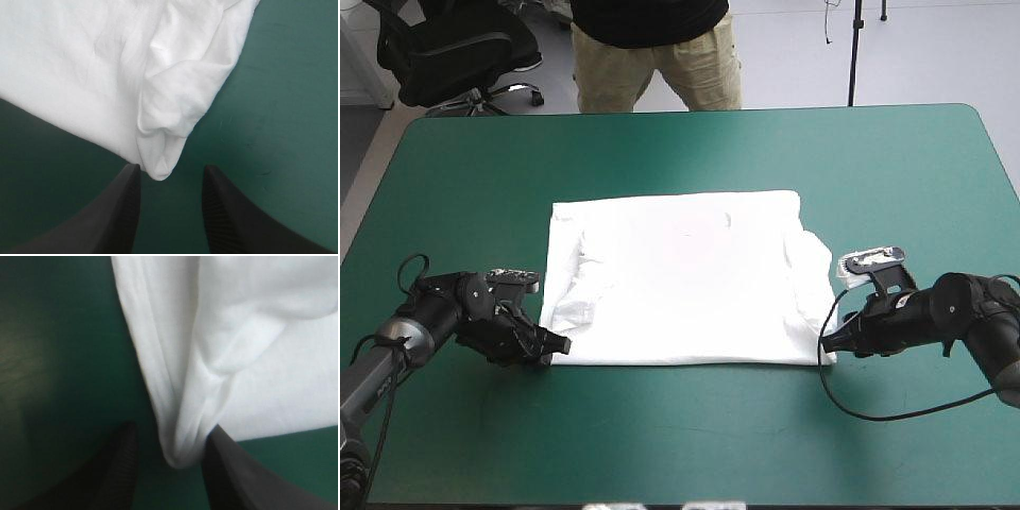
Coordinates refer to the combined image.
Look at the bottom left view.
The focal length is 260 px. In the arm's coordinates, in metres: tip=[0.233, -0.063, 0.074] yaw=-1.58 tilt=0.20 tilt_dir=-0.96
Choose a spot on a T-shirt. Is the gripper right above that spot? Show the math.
T-shirt: at (253, 362)
Spot straight below the gripper: (170, 438)
Error right in the picture ≈ 0.037 m
Error up in the picture ≈ 0.034 m
Picture right, in the arm's axes = (cos(yaw), sin(yaw)) = (cos(-1.58), sin(-1.58)) = (-0.009, -1.000)
Picture up, in the arm's axes = (-sin(yaw), cos(yaw)) = (1.000, -0.009)
Move = error right × picture right + error up × picture up = 0.037 × (-0.009, -1.000) + 0.034 × (1.000, -0.009) = (0.034, -0.037) m
Goal = tip + move = (0.233, -0.063) + (0.034, -0.037) = (0.267, -0.100) m
Length of the move = √(0.034² + (-0.037)²) = 0.050 m
Lined up (within 0.02 m)? 0.050 ≥ 0.02, so no
